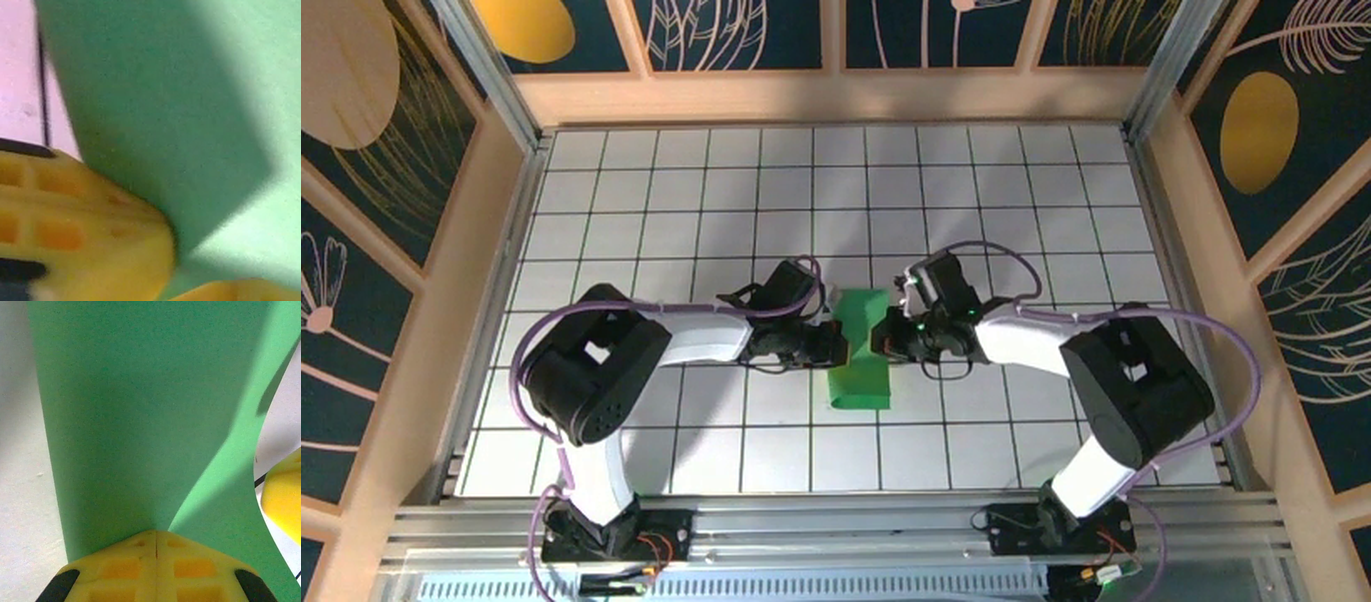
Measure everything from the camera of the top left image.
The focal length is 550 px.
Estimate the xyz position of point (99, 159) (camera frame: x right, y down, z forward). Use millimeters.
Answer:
(-12, 2, 142)

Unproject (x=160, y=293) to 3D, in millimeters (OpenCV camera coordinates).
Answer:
(3, 36, 143)

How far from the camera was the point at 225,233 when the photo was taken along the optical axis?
121mm

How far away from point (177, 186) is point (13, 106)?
0.080m

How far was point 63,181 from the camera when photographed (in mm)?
141

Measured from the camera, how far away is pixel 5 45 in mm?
178

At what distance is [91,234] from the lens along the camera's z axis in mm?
123

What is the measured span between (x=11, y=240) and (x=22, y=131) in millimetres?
66

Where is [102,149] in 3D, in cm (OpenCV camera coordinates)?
(-1.1, 0.0, 13.8)

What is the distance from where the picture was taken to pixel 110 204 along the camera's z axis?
0.135 meters

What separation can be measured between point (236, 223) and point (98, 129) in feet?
0.134

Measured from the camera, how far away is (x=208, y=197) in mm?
120

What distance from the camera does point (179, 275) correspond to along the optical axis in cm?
14.0

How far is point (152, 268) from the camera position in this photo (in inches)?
5.19

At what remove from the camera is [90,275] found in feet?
0.377
